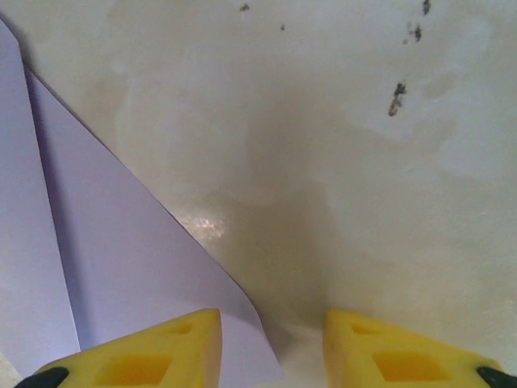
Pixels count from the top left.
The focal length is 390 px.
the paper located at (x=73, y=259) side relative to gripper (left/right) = left
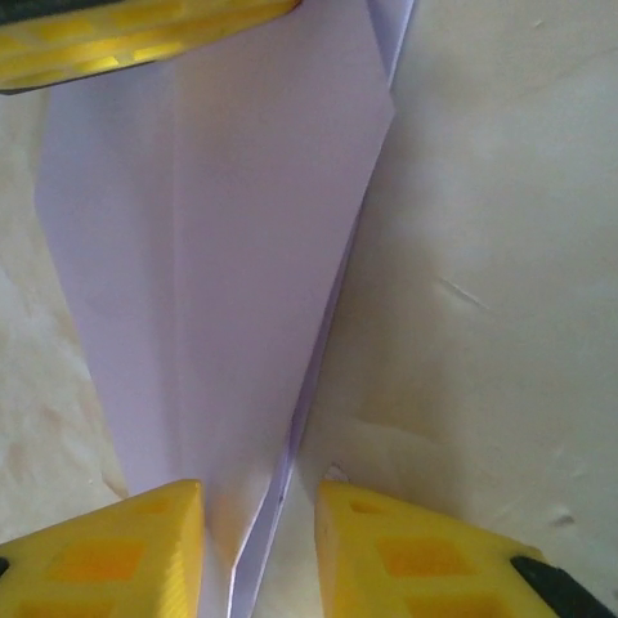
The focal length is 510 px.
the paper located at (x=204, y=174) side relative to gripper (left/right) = left
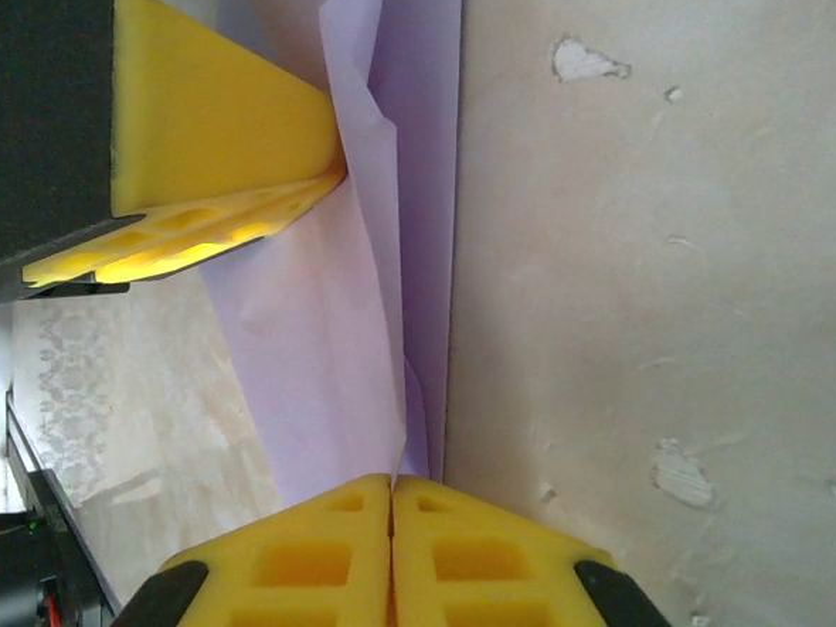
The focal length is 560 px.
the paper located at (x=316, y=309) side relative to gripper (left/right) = left
